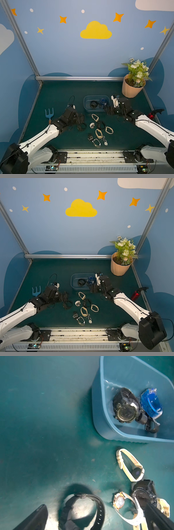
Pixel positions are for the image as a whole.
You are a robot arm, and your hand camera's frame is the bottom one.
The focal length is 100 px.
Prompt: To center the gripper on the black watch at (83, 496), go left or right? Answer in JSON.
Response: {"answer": "left"}

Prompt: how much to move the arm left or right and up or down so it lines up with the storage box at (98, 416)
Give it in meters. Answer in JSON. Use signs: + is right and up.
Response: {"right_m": 0.003, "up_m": 0.055}

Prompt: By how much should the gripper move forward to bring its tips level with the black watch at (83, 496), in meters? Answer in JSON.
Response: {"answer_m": 0.049}

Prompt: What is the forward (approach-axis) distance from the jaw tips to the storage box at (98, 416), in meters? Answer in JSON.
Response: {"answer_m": 0.119}

